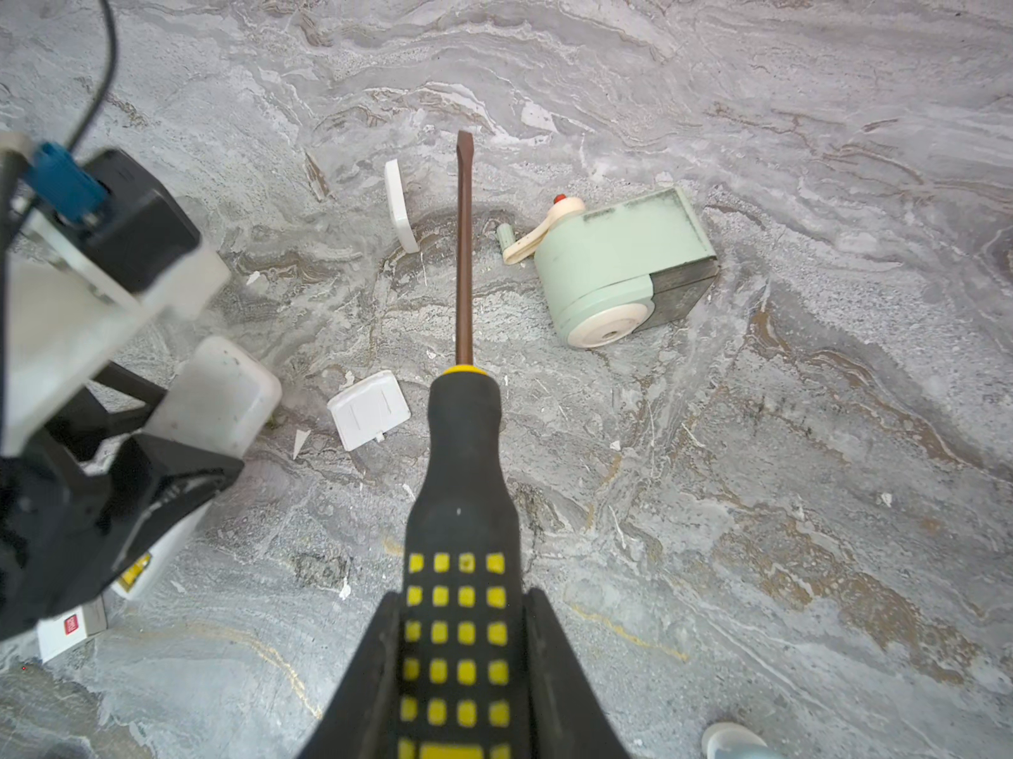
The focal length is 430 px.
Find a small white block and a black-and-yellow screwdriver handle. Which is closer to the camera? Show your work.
Small white block: at (368, 407), depth ≈ 28.4 cm
Black-and-yellow screwdriver handle: at (461, 709), depth ≈ 6.1 cm
Compare the depths: 6.1 < 28.4
Closer to the camera: black-and-yellow screwdriver handle
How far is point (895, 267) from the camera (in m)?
0.267
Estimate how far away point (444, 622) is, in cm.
6.9
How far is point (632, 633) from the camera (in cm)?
23.0
